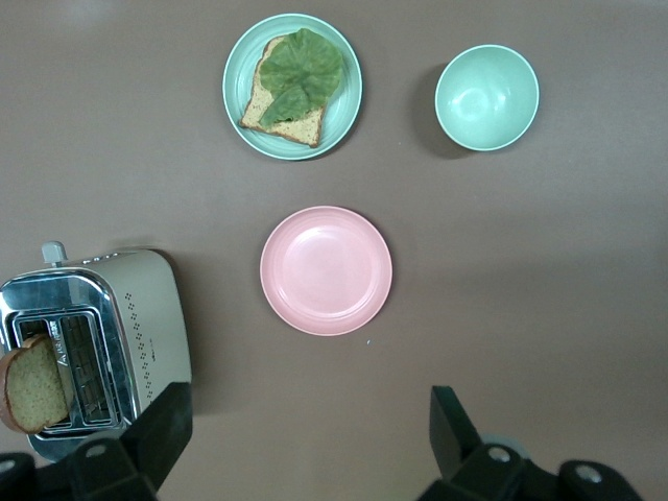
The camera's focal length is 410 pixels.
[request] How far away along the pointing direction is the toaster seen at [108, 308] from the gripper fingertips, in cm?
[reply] 30.8 cm or so.
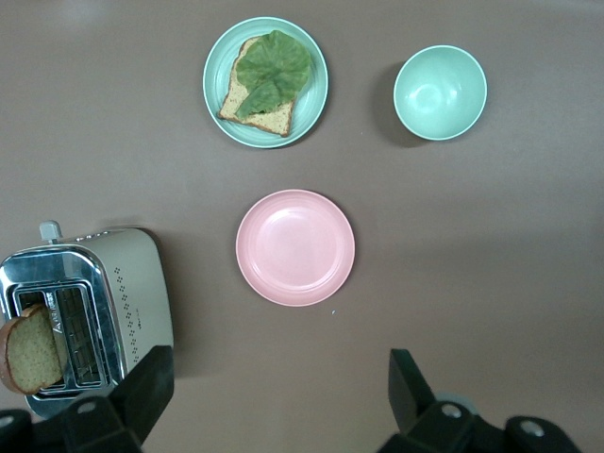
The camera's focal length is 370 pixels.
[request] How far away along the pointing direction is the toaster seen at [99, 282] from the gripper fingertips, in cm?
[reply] 31.0 cm or so.
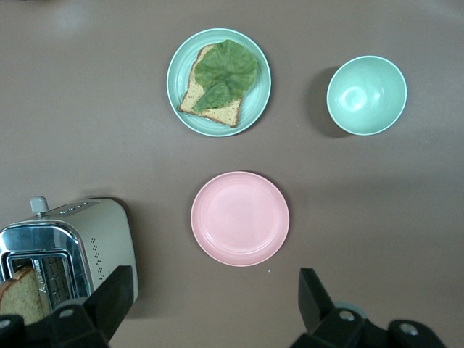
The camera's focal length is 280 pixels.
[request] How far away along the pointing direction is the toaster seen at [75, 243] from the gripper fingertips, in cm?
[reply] 26.7 cm or so.
